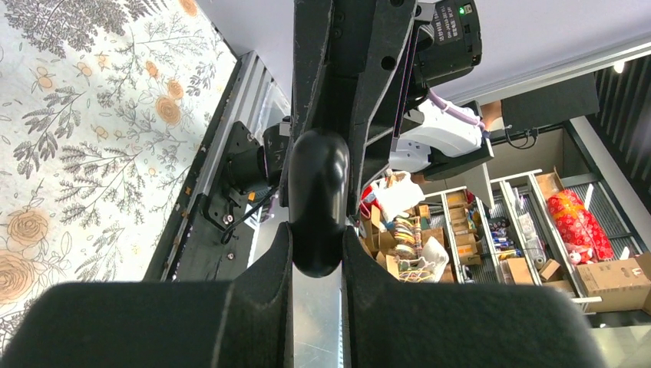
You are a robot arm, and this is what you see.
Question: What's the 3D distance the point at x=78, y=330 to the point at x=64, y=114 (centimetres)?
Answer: 37.7 cm

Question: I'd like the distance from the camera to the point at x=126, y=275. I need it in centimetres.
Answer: 33.4 cm

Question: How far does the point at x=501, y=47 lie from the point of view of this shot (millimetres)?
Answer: 670 mm

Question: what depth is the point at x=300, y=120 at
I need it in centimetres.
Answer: 15.9 cm

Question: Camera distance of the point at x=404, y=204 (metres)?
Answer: 3.639 m

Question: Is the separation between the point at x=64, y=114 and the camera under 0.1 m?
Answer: nope

